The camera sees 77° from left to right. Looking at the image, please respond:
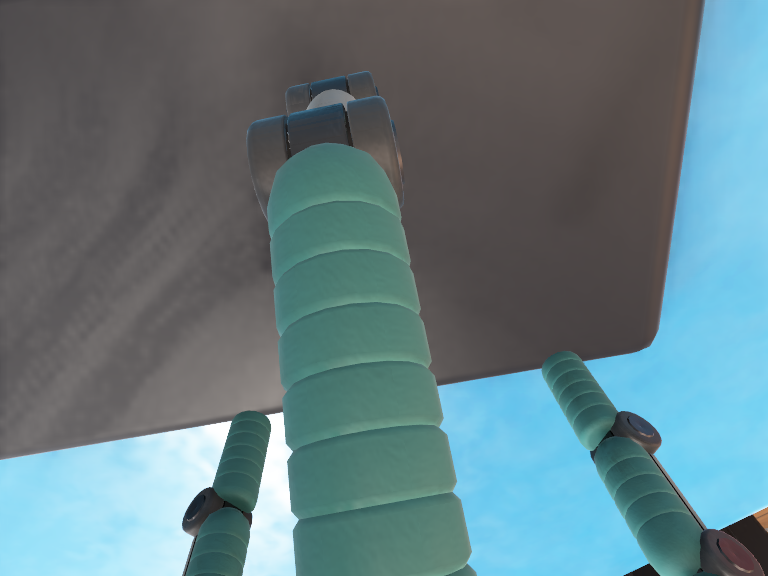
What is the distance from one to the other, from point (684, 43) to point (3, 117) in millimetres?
256

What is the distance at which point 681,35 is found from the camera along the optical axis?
181 millimetres

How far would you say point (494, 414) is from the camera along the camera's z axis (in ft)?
1.04

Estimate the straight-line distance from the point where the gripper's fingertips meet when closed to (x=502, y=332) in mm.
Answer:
88

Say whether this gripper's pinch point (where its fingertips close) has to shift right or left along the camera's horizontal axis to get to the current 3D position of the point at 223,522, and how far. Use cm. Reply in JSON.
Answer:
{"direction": "left", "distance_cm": 5.1}

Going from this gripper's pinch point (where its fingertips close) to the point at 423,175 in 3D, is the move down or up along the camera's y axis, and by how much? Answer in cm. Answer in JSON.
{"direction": "up", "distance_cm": 5.8}

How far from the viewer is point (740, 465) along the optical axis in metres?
0.36

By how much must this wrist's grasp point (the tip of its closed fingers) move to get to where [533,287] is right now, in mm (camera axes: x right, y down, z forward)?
(69, -12, 55)

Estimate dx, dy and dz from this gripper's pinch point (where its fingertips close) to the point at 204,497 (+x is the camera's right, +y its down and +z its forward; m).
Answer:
(-0.060, 0.057, -0.017)

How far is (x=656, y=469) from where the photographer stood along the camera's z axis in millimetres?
140

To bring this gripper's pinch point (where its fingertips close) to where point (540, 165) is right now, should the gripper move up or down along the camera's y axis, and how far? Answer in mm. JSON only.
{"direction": "up", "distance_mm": 62}

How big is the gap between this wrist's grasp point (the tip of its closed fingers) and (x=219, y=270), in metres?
0.09

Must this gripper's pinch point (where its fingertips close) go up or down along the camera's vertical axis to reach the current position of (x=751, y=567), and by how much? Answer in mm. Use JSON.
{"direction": "down", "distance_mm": 55}

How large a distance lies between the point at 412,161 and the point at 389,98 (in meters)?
0.03

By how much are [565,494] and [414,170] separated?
0.29 m

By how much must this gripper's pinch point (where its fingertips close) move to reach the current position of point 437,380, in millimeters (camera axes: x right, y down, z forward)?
(27, 37, 80)

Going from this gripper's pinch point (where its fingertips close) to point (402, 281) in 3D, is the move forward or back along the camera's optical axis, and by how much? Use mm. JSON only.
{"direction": "back", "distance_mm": 125}

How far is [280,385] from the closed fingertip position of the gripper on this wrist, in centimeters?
10.0

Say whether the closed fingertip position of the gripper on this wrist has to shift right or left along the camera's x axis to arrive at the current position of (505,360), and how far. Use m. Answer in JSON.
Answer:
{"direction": "right", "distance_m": 0.061}

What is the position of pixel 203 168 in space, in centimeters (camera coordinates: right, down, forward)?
(-7.2, -4.8, 19.4)
